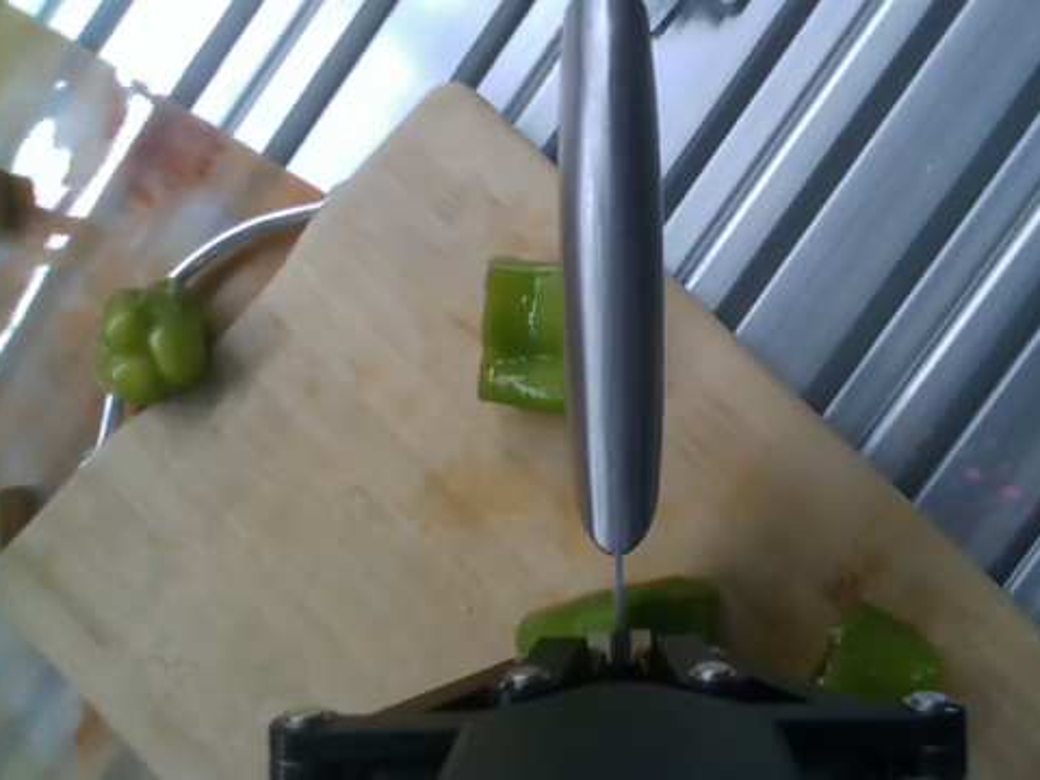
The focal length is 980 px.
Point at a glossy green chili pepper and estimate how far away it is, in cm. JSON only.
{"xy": [152, 336], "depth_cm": 30.3}
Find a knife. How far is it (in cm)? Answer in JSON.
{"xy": [612, 154], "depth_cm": 14.6}
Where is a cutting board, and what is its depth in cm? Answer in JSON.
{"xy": [297, 551], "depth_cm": 31.7}
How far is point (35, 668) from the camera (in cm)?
34.2
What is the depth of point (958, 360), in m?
0.32
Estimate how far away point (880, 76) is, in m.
0.32
